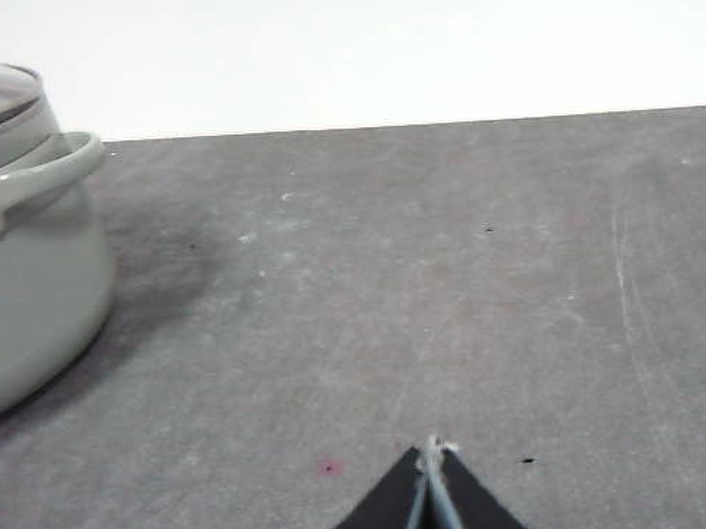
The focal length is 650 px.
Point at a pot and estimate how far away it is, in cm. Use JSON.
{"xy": [19, 265], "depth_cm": 30.7}
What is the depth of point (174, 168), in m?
0.650
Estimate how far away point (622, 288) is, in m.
0.412
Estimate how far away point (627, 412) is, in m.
0.315
